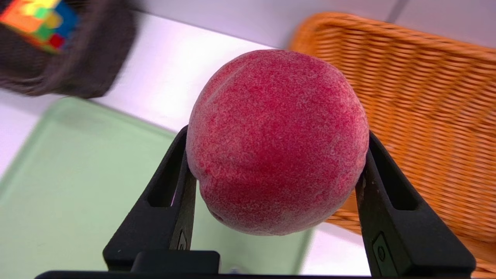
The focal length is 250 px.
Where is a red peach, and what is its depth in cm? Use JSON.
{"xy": [277, 142], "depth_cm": 7.5}
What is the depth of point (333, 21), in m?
0.250
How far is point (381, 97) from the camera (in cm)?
30.2
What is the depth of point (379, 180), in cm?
8.6
